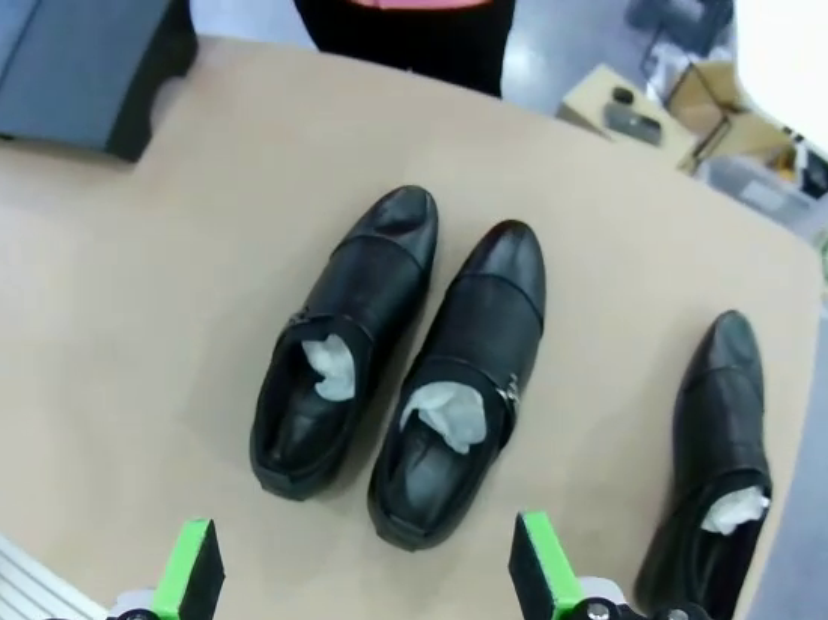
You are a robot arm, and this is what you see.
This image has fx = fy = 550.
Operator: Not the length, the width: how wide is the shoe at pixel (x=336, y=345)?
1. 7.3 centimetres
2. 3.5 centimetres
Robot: 1
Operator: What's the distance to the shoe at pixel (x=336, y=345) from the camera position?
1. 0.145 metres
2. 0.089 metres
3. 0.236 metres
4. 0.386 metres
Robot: 4
